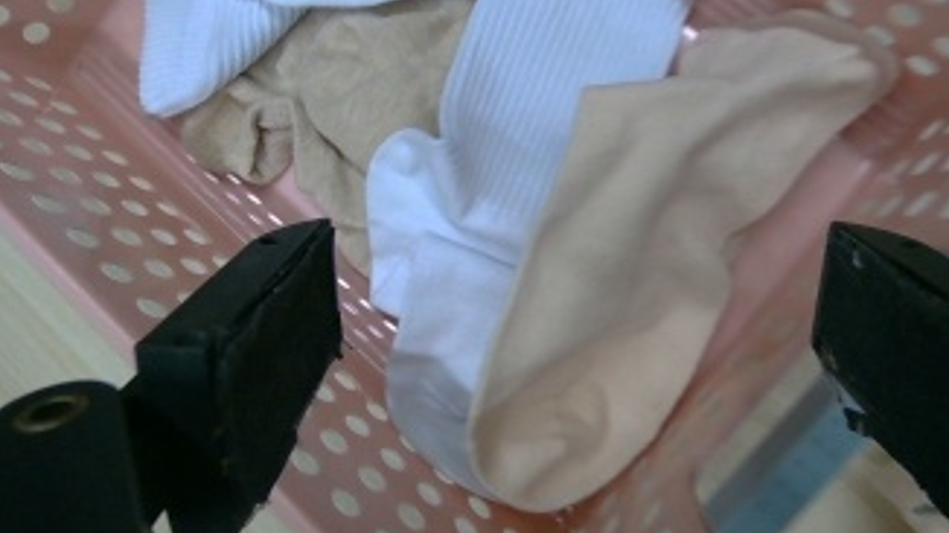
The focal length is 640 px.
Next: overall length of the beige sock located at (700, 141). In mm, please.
175
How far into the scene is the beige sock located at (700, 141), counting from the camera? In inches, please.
6.9
